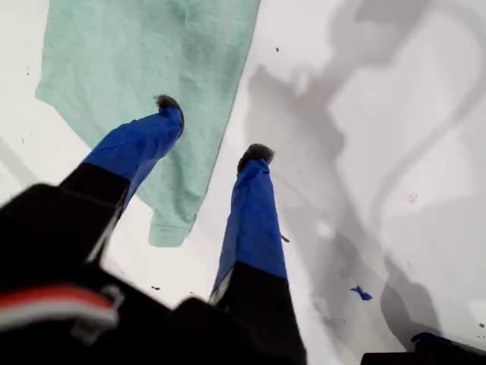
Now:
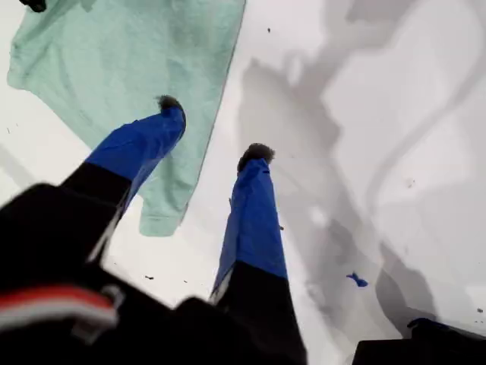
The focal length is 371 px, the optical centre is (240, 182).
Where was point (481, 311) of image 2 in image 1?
[482, 326]
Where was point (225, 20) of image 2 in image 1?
[236, 40]
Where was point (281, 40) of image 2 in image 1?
[289, 59]
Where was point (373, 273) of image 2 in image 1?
[378, 287]
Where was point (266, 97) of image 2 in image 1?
[274, 113]
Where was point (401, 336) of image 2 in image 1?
[404, 349]
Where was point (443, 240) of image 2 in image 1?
[446, 254]
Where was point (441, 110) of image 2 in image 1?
[443, 127]
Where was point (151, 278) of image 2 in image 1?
[157, 289]
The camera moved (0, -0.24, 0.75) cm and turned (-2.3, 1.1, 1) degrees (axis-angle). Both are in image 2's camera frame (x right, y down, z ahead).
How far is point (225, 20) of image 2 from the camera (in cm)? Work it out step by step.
Same point in image 1: (236, 40)
Lens distortion: small
Without the rotation = (236, 40) rotated by (2.3, -1.1, -1) degrees = (226, 23)
Parallax in y = 23 - 20 = 3 px, too small to triangulate
Depth by eye ≈ 24.4 cm
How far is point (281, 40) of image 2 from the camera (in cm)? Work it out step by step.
Same point in image 1: (289, 59)
Lens distortion: small
Without the rotation = (289, 59) rotated by (2.3, -1.1, -1) degrees = (280, 42)
Parallax in y = 42 - 40 = 2 px, too small to triangulate
Depth by eye ≈ 23.4 cm
